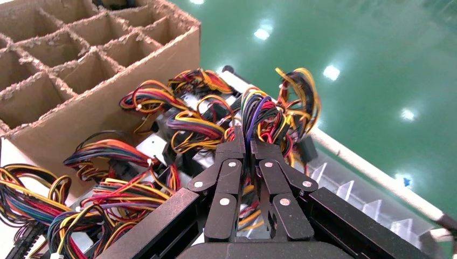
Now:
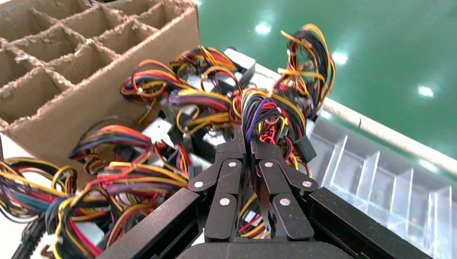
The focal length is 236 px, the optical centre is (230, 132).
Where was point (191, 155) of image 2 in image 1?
[181, 174]
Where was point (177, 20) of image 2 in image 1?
[180, 37]
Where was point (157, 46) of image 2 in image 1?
[159, 61]
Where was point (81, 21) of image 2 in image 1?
[87, 27]
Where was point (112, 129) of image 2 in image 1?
[109, 143]
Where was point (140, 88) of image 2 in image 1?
[139, 105]
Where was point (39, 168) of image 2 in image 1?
[37, 174]
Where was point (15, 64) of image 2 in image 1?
[18, 65]
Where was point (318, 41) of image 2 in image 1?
[306, 83]
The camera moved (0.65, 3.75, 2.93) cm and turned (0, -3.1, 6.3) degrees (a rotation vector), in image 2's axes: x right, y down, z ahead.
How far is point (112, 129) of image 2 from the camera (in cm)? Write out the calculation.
Match in image 1: (109, 143)
Lens distortion: small
Corrected for the turn = (109, 143) rotated by (0, 3.1, -6.3) degrees = (127, 155)
Parallax in y = 155 - 129 = 26 px
Pixels from centre = 155 - 132 = 23 px
Depth = (focal length * move down - pixels from centre * move ahead) / parallax = (236 * 3.75 - 23 * 2.93) / 26 = (885 - 67.39) / 26 = 817.61 / 26 = 31.4 cm
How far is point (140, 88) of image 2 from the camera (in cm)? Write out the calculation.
Match in image 1: (139, 105)
Lens distortion: small
Corrected for the turn = (139, 105) rotated by (0, 3.1, -6.3) degrees = (151, 115)
Parallax in y = 115 - 88 = 27 px
Pixels from centre = 115 - 132 = -17 px
Depth = (focal length * move down - pixels from centre * move ahead) / parallax = (236 * 3.75 - (-17) * 2.93) / 27 = (885 - (-49.81)) / 27 = 934.81 / 27 = 34.6 cm
